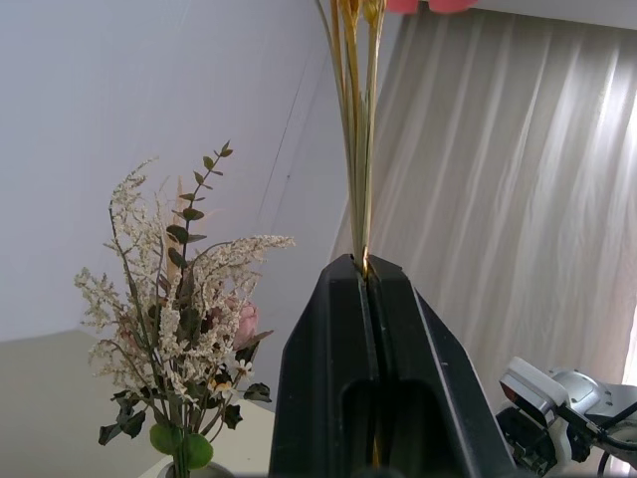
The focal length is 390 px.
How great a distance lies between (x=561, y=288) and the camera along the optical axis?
124.0 cm

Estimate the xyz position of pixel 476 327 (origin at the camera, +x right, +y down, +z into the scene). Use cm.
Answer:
(51.7, 28.5, 128.7)

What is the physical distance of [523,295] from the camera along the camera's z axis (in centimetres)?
127.3

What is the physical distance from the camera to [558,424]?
0.289 meters

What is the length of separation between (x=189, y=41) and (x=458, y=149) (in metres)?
0.960

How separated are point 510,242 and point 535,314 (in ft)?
0.802

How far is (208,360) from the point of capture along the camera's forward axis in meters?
0.263

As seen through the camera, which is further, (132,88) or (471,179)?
(471,179)

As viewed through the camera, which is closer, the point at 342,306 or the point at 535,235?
the point at 342,306

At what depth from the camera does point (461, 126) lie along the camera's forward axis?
55.28 inches

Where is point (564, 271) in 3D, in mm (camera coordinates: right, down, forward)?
(786, 99, 1246)

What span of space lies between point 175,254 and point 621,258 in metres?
1.383

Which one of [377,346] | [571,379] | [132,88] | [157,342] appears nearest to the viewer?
[377,346]

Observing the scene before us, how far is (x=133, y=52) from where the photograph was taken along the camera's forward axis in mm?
742

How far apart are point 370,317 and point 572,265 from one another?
1.418 m

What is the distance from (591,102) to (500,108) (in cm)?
27.9

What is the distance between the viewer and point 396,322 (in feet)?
0.219

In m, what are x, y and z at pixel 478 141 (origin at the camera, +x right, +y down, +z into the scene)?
(0.564, -0.350, 1.386)

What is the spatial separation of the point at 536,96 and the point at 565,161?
0.251 m

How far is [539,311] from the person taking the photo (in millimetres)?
1249

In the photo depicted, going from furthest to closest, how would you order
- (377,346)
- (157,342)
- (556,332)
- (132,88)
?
1. (556,332)
2. (132,88)
3. (157,342)
4. (377,346)

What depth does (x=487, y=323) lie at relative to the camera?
4.209ft
